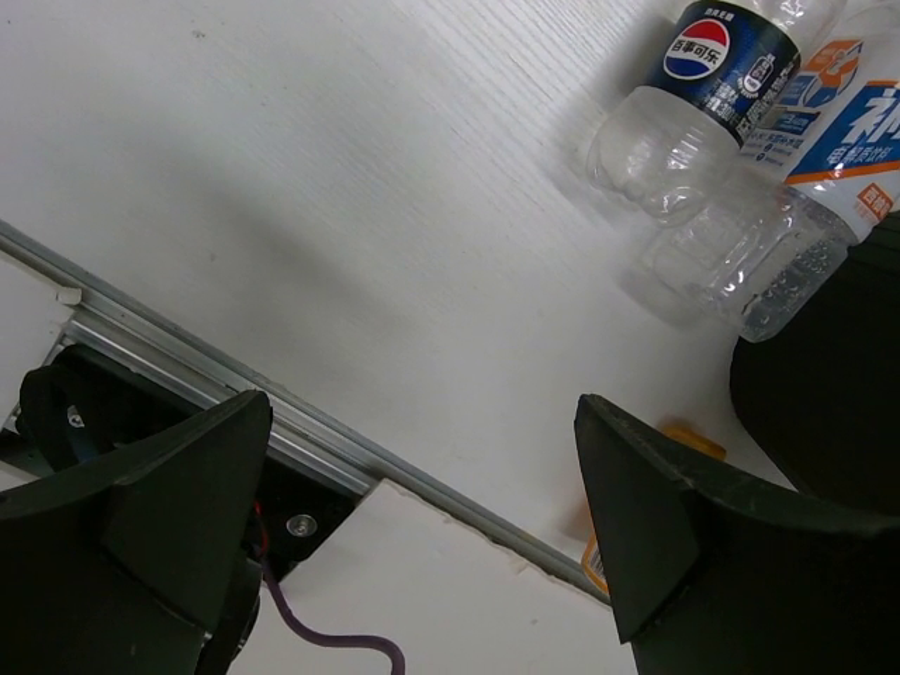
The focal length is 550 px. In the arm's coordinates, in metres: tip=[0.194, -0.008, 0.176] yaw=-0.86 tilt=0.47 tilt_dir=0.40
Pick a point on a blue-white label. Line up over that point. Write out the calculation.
Blue-white label: pixel (729, 62)
Spot straight below the gripper: (384, 244)
Error right in the image ~ 0.143 m
Error up in the image ~ 0.088 m
Image right, in the arm's axes = (cos(yaw), sin(yaw)) = (cos(-0.86), sin(-0.86)) = (0.652, -0.758)
Image up, in the arm's axes = (-sin(yaw), cos(yaw)) = (0.758, 0.652)
Move = error right * image right + error up * image up = 0.143 * (0.652, -0.758) + 0.088 * (0.758, 0.652) = (0.160, -0.051) m
New position = tip + move = (0.194, -0.008) + (0.160, -0.051) = (0.354, -0.059) m
Distance to move = sqrt(0.160**2 + (-0.051)**2) = 0.168 m
Lined up before moving (within 0.02 m)? 0.168 >= 0.02, so no
